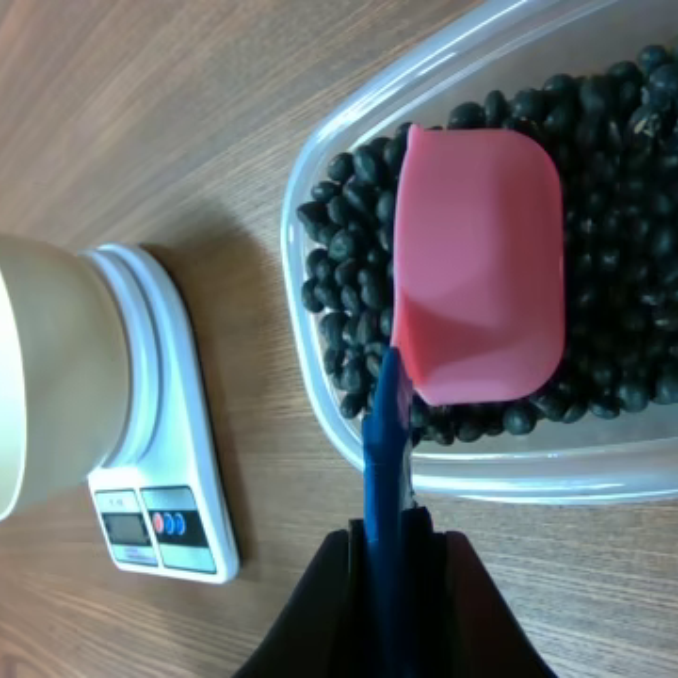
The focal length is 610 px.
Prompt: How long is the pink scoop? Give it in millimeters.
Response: I'd guess 65 mm.

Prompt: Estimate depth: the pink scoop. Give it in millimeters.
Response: Its depth is about 135 mm.

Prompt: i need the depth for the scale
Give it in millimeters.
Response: It's 377 mm away.

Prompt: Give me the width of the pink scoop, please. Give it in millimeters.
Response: The pink scoop: about 40 mm.

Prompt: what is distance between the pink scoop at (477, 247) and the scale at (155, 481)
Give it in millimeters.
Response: It's about 315 mm.

